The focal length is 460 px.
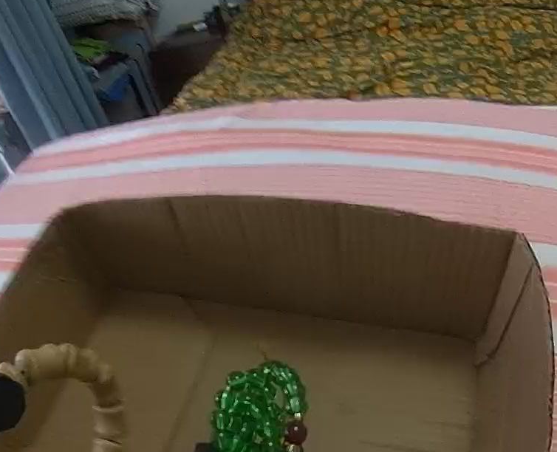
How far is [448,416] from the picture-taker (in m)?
0.222

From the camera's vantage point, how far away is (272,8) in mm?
1782

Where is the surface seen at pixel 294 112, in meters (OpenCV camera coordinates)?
(0.020, -0.139, 0.542)

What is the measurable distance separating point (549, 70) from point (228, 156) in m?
1.416

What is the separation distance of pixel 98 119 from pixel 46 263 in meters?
1.767

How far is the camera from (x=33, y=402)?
255mm

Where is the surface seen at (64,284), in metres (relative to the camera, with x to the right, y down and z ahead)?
(-0.150, 0.036, 0.292)

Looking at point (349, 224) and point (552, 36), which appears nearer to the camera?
point (349, 224)

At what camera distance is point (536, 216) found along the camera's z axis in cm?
34.4

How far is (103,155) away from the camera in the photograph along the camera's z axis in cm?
56.0

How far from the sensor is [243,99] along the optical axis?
52.52 inches

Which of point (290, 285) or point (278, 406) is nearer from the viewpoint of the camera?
point (278, 406)

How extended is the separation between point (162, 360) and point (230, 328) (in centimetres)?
5.0

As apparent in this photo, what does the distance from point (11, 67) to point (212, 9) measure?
114.6 centimetres

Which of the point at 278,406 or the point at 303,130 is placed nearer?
the point at 278,406

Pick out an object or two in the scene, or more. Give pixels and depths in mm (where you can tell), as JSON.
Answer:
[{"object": "bed", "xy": [437, 40], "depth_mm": 1556}, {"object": "green glass bead bracelet", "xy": [259, 425]}, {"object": "box", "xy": [518, 334], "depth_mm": 198}]

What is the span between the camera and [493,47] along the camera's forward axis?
4.875ft

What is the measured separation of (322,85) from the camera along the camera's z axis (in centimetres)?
135.6
